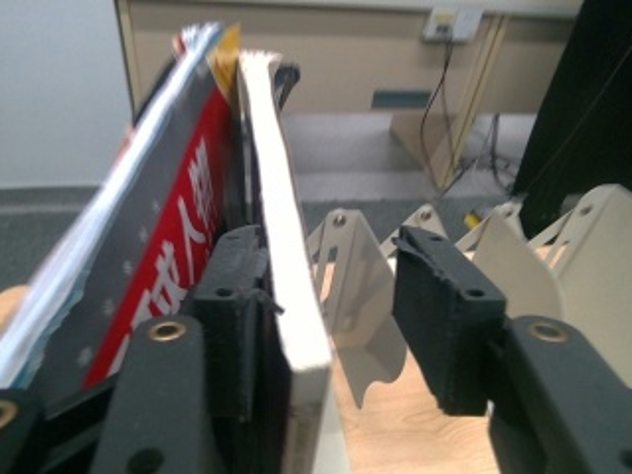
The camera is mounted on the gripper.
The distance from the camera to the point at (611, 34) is 4 ft.
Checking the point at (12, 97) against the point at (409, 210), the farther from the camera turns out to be the point at (409, 210).
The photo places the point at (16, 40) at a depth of 4 ft.
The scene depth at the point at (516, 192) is 5 ft.
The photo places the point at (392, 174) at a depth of 6 ft.
